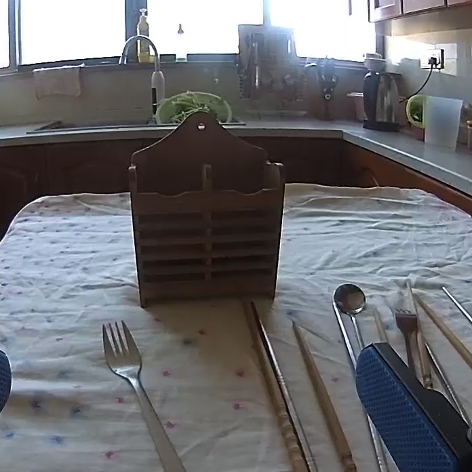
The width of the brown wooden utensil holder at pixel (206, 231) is 5.7in.
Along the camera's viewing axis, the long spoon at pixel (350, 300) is 15.5in out.
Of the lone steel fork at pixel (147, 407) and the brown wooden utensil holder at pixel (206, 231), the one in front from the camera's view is the lone steel fork.
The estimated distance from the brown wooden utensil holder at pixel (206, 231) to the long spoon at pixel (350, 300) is 6.4in.
